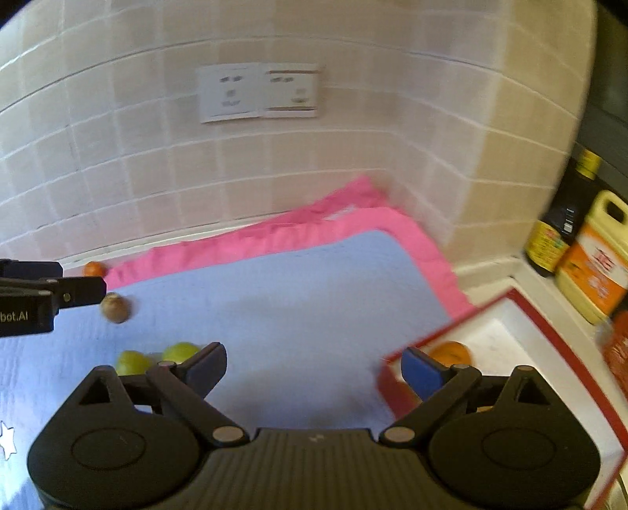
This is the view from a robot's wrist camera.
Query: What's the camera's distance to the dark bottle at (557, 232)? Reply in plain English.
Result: About 402 mm from the camera.
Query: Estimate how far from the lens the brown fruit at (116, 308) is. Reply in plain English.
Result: About 335 mm.
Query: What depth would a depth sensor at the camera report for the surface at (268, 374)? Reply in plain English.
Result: Roughly 322 mm.
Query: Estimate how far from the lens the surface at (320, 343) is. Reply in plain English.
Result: 358 mm.
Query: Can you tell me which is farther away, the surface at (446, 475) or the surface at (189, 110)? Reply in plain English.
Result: The surface at (189, 110) lies farther out.
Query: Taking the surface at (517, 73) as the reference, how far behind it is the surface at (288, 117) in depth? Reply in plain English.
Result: By about 164 mm.
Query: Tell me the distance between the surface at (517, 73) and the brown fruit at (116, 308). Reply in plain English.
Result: I'd say 608 mm.
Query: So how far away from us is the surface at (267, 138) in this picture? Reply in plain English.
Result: 404 mm from the camera.
